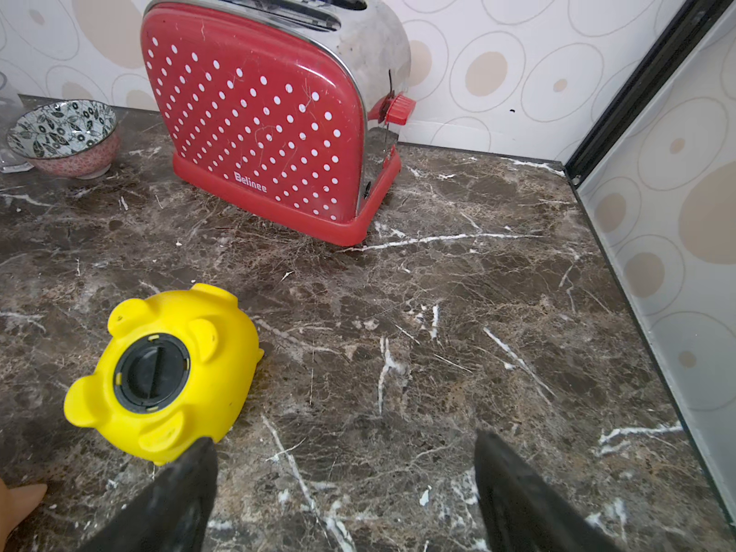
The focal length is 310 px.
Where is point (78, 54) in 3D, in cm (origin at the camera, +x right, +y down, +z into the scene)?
(-46.1, -32.9, 45.4)

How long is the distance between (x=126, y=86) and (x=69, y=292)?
0.377 m

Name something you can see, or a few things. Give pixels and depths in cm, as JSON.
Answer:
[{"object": "black plug", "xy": [151, 371], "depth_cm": 19.2}]

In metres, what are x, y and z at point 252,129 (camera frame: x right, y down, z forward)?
(-0.114, -0.134, 0.294)

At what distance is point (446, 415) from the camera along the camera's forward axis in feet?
0.960

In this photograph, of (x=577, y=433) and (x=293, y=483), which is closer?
(x=293, y=483)

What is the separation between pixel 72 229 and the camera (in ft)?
1.125

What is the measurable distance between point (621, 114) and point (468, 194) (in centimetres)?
25.2

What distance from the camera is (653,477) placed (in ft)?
0.952

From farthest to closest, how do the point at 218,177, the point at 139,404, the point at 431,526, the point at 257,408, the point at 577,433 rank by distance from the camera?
the point at 218,177 > the point at 577,433 > the point at 257,408 > the point at 431,526 > the point at 139,404

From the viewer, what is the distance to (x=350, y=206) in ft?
1.099

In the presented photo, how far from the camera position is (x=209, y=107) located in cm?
29.6

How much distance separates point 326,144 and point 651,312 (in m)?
0.460

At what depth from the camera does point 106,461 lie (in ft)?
0.763

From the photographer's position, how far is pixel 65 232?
0.339 m

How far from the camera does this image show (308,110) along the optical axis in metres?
0.262

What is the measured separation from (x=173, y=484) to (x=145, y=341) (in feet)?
0.525

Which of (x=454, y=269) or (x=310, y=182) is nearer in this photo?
(x=310, y=182)
